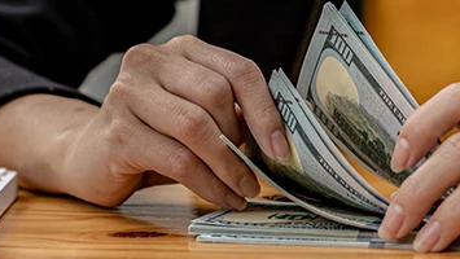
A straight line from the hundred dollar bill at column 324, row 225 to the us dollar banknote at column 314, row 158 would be 3.0 cm long.
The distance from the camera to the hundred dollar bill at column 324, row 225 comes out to 67.7 cm.
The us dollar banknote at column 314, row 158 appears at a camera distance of 66.5 cm.
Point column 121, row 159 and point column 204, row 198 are 4.2 cm apart.
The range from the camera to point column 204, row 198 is 75.2 cm.
